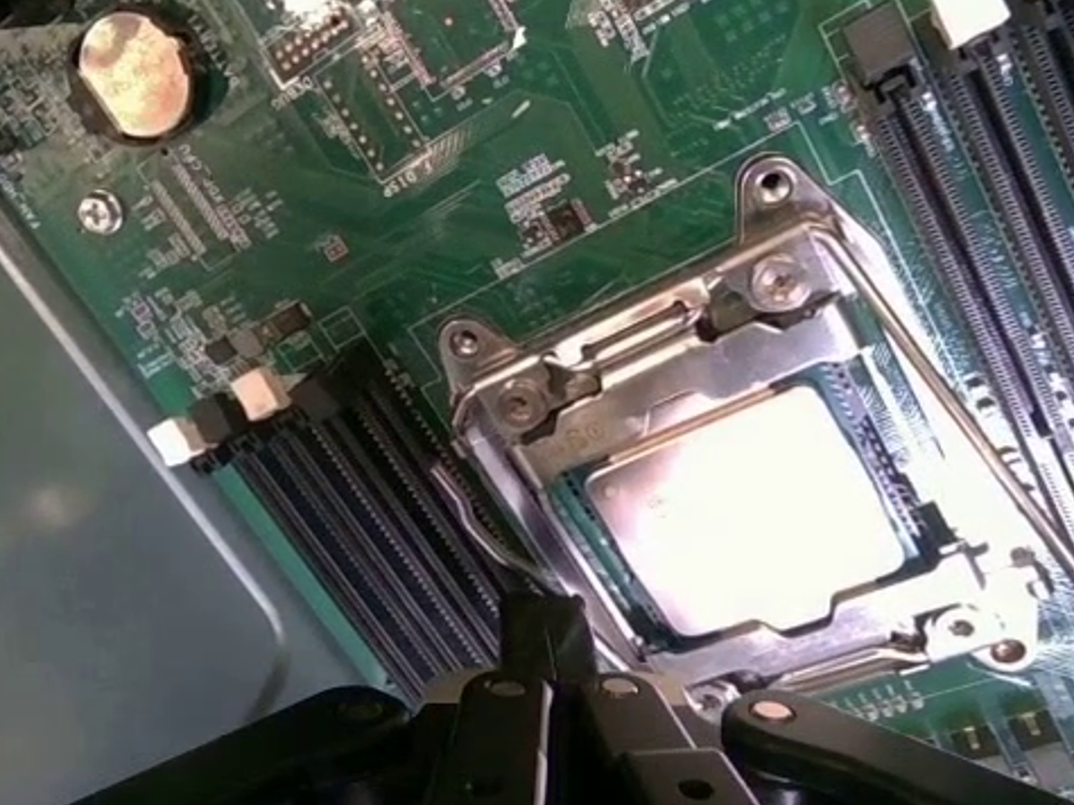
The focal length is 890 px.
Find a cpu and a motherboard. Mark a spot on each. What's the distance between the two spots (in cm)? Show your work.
Cpu: pixel (758, 514), depth ~ 14.8 cm
Motherboard: pixel (319, 134), depth ~ 14.6 cm
Gap in the image plane ~ 9.6 cm
Depth gap = 14.8 - 14.6 = 0.2 cm
Distance = sqrt(gap in the image plane**2 + depth gap**2) = sqrt(9.6**2 + 0.2**2) = 9.6 cm
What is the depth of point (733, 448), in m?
0.14
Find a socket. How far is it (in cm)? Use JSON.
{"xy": [747, 451], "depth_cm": 14.3}
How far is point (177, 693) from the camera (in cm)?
15.4
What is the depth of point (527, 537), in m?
0.17
